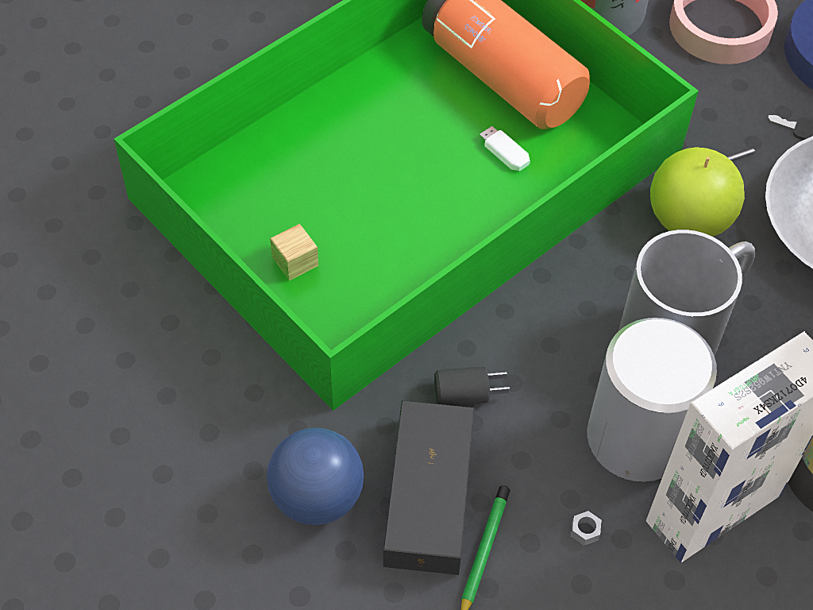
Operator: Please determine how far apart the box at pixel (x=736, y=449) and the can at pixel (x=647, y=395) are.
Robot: Approximately 9.5 cm.
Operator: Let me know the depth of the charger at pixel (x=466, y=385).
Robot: Approximately 102.2 cm.
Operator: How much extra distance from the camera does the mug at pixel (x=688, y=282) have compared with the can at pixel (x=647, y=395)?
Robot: Approximately 14.5 cm.
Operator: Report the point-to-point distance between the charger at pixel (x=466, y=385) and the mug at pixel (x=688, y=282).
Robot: Approximately 19.1 cm.
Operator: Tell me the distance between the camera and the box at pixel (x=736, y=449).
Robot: Approximately 83.8 cm.
